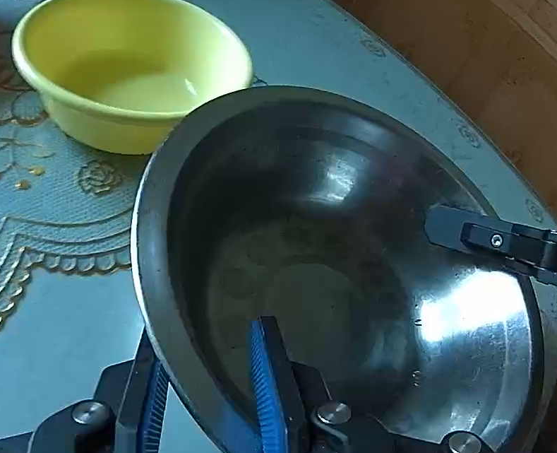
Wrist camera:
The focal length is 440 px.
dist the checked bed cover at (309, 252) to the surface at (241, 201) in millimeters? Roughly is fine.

This photo doesn't show any checked bed cover.

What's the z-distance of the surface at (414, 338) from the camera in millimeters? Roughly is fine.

Around 185 millimeters.

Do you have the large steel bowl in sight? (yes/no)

Yes.

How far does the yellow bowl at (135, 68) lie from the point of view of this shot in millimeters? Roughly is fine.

Around 221 millimeters.

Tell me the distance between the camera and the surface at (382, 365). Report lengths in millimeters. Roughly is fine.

Around 177 millimeters.

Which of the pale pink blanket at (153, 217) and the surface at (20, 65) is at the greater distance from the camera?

I don't see a pale pink blanket.

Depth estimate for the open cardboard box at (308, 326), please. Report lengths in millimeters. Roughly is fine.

I can't see the open cardboard box here.

